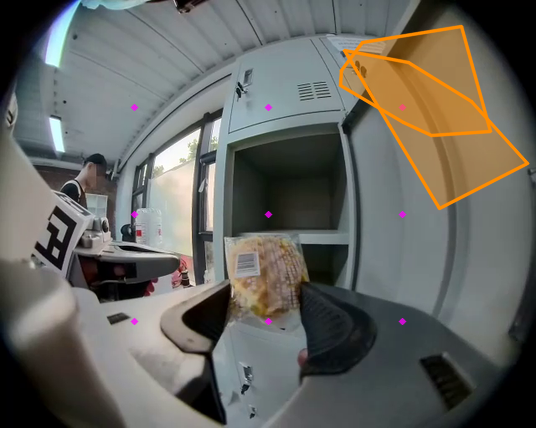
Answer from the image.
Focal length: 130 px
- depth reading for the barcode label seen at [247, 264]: 0.09 m.
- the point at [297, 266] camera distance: 0.10 m.
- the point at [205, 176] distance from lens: 1.23 m.
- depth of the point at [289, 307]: 0.08 m.
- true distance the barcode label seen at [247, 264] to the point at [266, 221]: 0.51 m.
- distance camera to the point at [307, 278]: 0.09 m.
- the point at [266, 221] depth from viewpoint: 0.60 m.
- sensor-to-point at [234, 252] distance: 0.10 m.
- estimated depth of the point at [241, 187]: 0.36 m.
